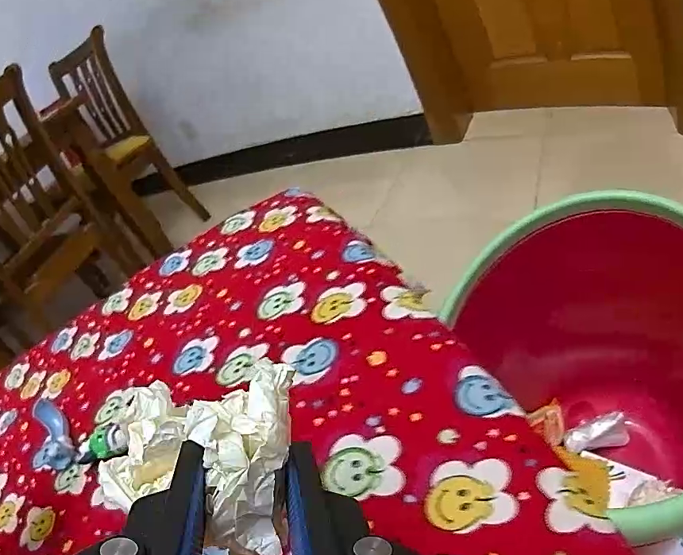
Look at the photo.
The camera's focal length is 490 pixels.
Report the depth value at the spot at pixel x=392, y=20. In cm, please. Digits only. 143.4
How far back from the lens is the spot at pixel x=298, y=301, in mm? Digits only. 341
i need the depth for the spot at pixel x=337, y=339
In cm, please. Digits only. 29.2
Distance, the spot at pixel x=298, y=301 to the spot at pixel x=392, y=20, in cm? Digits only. 139.9
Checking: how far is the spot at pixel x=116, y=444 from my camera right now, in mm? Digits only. 274
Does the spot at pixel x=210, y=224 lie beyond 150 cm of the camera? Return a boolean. true
